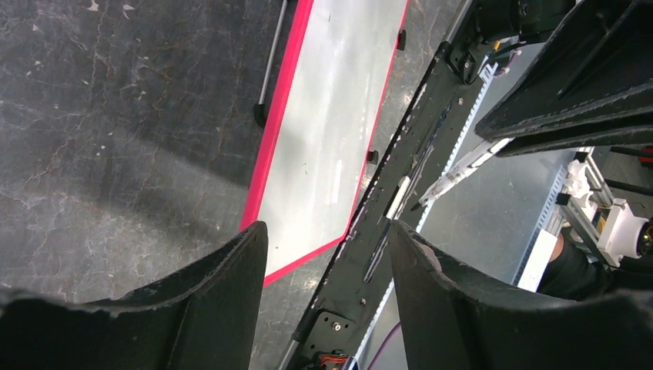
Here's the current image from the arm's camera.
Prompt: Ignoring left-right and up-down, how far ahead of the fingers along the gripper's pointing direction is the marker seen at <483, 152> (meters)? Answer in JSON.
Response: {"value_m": 0.047}

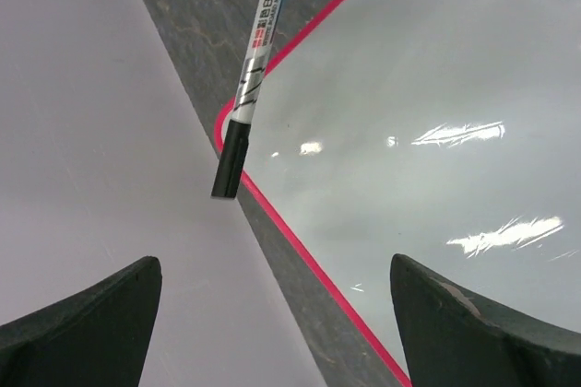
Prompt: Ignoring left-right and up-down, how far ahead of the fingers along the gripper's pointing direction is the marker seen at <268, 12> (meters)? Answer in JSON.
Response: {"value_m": 0.098}

